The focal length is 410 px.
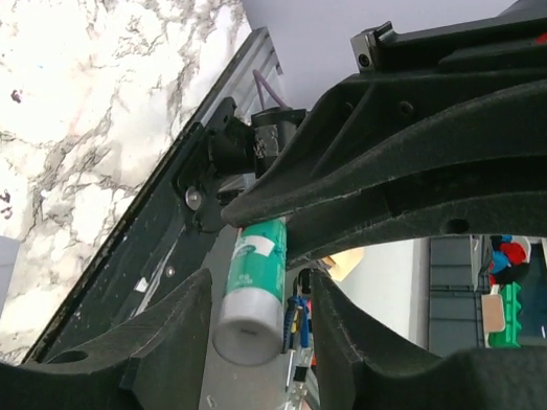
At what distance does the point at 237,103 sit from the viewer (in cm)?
65.1

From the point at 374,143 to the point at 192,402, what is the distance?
10.8 cm

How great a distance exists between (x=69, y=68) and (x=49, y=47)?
0.022 metres

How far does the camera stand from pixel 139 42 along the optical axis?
0.456m

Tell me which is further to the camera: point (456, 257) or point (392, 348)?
point (456, 257)

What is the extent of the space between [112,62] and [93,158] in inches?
4.08

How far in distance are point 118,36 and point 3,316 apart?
0.288 meters

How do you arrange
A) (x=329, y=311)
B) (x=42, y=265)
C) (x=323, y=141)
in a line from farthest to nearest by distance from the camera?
(x=42, y=265) → (x=323, y=141) → (x=329, y=311)

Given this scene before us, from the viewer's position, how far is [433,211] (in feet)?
0.470

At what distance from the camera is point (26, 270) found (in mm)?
317

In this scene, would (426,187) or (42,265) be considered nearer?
(426,187)

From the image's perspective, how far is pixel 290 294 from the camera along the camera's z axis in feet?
2.582

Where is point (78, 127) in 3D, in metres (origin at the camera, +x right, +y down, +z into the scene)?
(-0.175, -0.070, 0.374)

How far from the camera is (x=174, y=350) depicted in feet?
0.279

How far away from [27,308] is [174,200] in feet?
0.673

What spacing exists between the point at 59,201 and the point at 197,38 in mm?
316

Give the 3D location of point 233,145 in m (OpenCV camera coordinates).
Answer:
(-0.050, -0.075, 0.528)

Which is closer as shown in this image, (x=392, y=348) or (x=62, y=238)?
(x=392, y=348)

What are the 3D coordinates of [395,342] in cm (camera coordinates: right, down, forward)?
(2.5, 2.8, 8.0)

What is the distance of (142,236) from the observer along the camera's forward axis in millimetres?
436

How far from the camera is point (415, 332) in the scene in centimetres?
242.0

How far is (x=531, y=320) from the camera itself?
8.737 feet

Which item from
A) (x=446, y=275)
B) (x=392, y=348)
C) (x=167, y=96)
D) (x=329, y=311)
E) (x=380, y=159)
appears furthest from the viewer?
(x=446, y=275)
